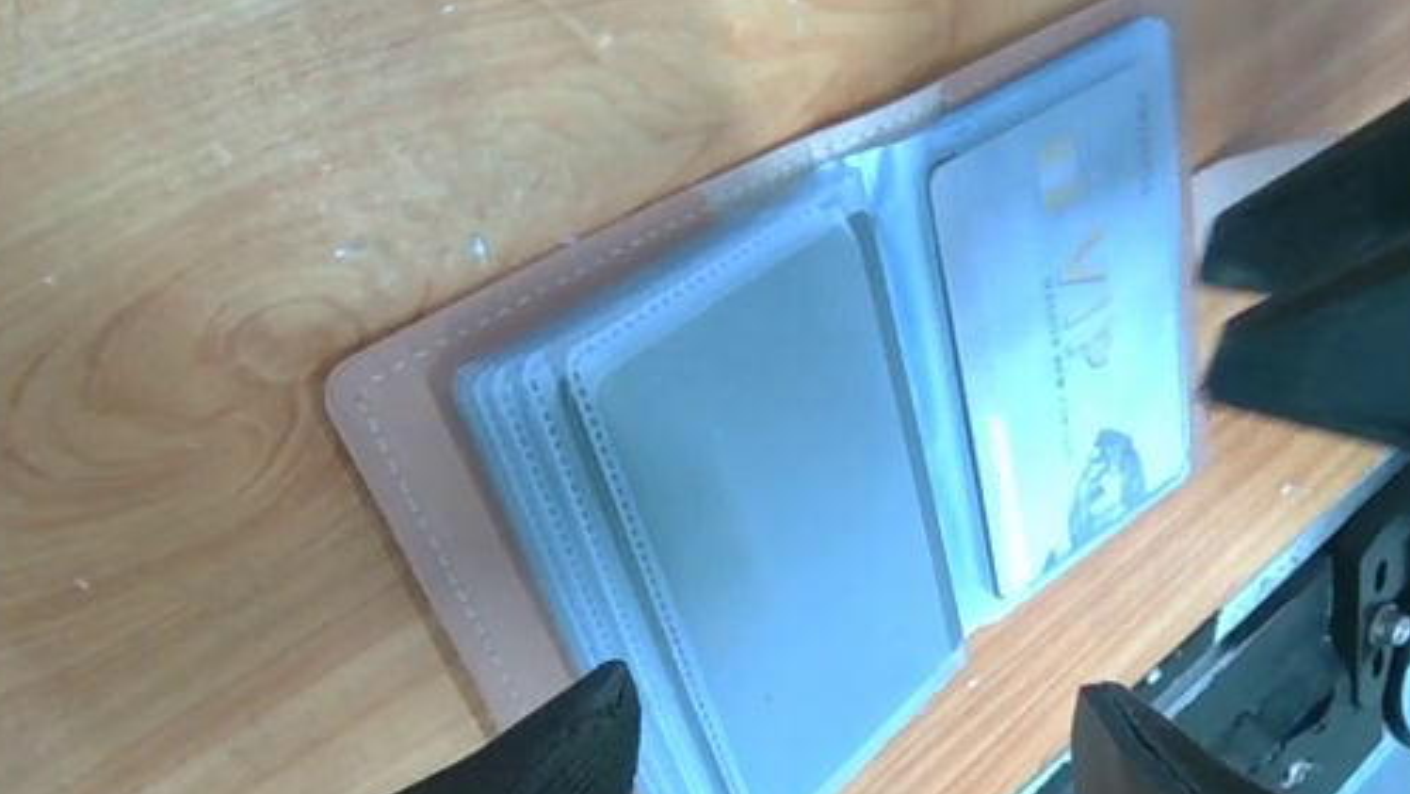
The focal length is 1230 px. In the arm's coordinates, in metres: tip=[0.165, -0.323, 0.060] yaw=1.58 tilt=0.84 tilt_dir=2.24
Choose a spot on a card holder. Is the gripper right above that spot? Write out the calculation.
Card holder: at (671, 442)
Going straight down, the gripper lands at: (697, 600)
Error right in the picture: about -0.003 m
Error up in the picture: about 0.024 m
Picture right, in the arm's axes = (cos(yaw), sin(yaw)) = (cos(1.58), sin(1.58)) = (-0.009, 1.000)
Picture up, in the arm's axes = (-sin(yaw), cos(yaw)) = (-1.000, -0.009)
Move = error right * picture right + error up * picture up = -0.003 * (-0.009, 1.000) + 0.024 * (-1.000, -0.009) = (-0.024, -0.003) m
New position = tip + move = (0.165, -0.323) + (-0.024, -0.003) = (0.141, -0.326) m
Distance to move = sqrt((-0.024)^2 + (-0.003)^2) = 0.024 m
Lined up (within 0.02 m)? 0.024 >= 0.02, so no
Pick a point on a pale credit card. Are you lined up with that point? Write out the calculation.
Pale credit card: at (1055, 196)
Going straight down, the gripper lands at: (697, 600)
Error right in the picture: about 0.075 m
Error up in the picture: about 0.050 m
Picture right, in the arm's axes = (cos(yaw), sin(yaw)) = (cos(1.58), sin(1.58)) = (-0.009, 1.000)
Picture up, in the arm's axes = (-sin(yaw), cos(yaw)) = (-1.000, -0.009)
Move = error right * picture right + error up * picture up = 0.075 * (-0.009, 1.000) + 0.050 * (-1.000, -0.009) = (-0.051, 0.075) m
New position = tip + move = (0.165, -0.323) + (-0.051, 0.075) = (0.114, -0.248) m
Distance to move = sqrt((-0.051)^2 + 0.075^2) = 0.091 m
Lined up (within 0.02 m)? 0.091 >= 0.02, so no
